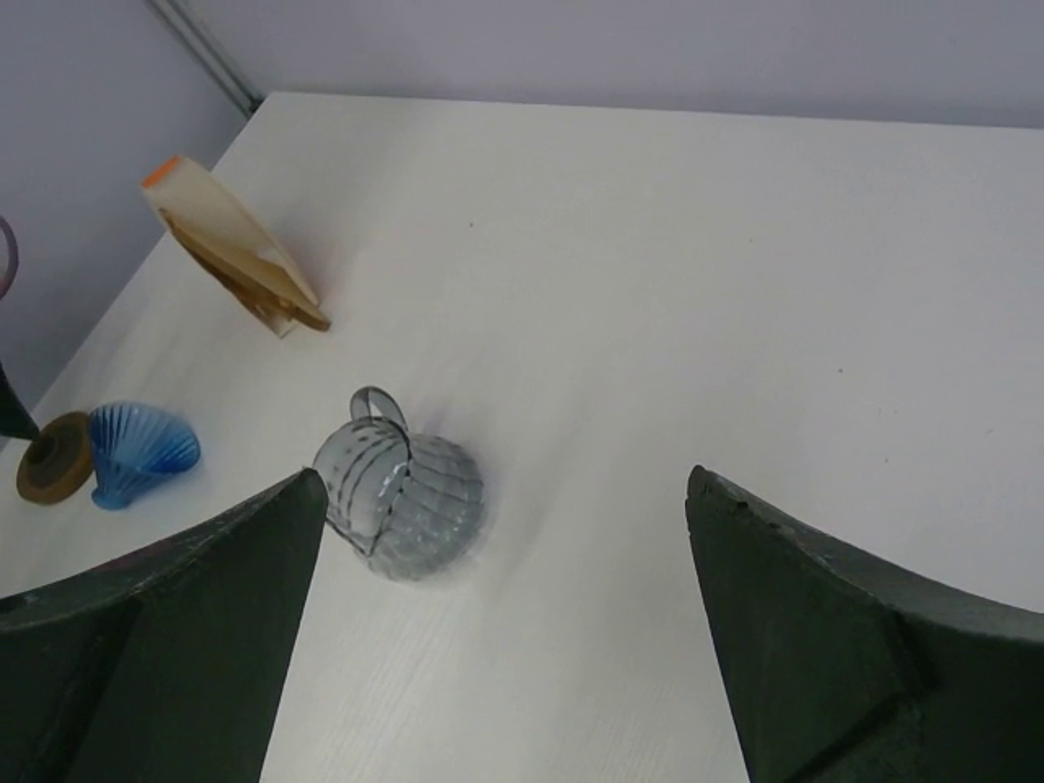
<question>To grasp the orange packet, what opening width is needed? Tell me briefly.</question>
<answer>Roughly 0.067 meters.</answer>
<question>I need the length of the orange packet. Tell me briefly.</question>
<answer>I'd guess 0.203 meters.</answer>
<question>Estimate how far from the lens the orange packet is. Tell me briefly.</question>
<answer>Roughly 0.596 meters.</answer>
